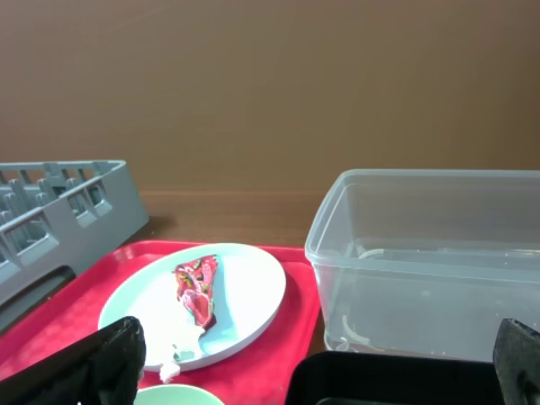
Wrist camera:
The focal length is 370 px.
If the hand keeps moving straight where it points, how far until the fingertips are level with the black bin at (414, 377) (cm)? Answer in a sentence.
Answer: For the fingertips to be even with the black bin at (414, 377), the arm must advance 11 centimeters.
